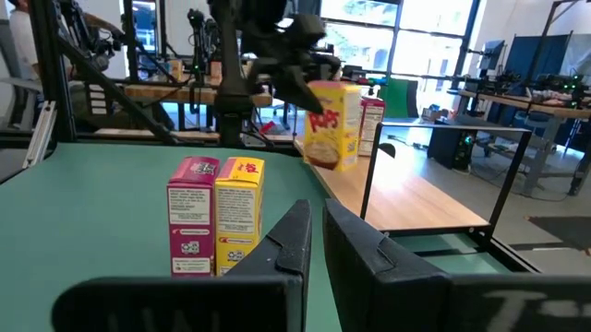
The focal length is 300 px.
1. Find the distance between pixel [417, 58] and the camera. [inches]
about 149in
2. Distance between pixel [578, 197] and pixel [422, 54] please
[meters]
about 2.26m
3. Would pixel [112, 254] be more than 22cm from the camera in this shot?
yes
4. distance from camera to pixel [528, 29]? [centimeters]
about 316cm
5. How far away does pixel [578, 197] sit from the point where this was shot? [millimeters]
about 2974mm
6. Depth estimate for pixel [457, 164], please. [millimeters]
about 3165mm
